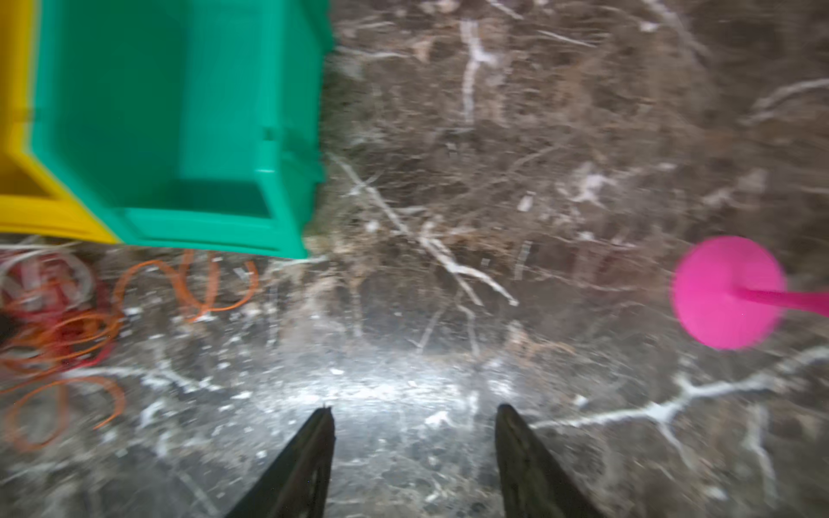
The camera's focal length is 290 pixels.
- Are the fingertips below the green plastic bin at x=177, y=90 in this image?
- Yes.
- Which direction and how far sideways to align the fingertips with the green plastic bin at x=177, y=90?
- Looks like 17.0 cm to the left.
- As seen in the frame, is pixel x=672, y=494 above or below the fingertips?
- Pixel x=672, y=494 appears below the fingertips in the frame.
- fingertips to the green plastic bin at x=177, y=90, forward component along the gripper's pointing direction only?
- Looks like 16.9 cm.
